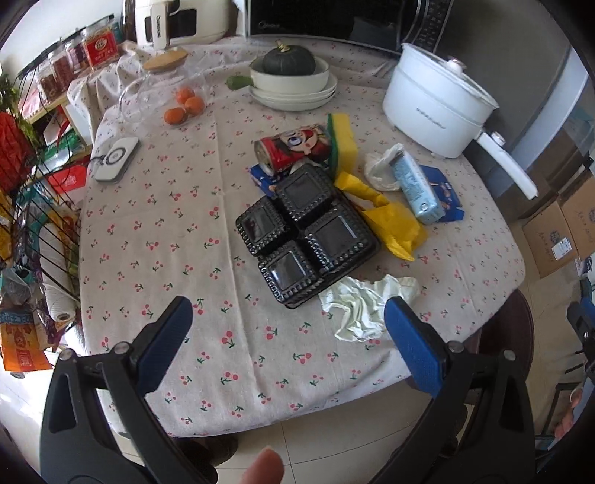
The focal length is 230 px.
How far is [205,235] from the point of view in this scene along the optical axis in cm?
25.9

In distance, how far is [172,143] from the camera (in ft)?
1.063

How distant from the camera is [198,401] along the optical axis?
6.73 inches

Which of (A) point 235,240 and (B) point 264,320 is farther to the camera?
(A) point 235,240

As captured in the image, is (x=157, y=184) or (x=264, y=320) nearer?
(x=264, y=320)

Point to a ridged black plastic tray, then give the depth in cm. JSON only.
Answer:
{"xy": [305, 232], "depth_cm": 20.3}

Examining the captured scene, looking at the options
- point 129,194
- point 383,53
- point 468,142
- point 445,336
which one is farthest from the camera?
point 383,53

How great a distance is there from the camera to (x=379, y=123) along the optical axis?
0.403m

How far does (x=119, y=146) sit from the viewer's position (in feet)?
0.973

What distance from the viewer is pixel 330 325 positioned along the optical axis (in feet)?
0.738

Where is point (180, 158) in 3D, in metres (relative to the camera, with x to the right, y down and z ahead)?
(-0.164, -0.115, 0.309)

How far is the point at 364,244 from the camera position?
7.23 inches

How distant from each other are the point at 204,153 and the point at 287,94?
0.172 m

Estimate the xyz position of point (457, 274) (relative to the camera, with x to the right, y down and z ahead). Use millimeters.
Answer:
(238, 57, 251)

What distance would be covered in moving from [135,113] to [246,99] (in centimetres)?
24.7

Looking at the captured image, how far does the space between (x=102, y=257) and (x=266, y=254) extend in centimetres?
22.1

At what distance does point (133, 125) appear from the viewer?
34.0 centimetres

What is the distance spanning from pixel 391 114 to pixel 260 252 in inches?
15.43
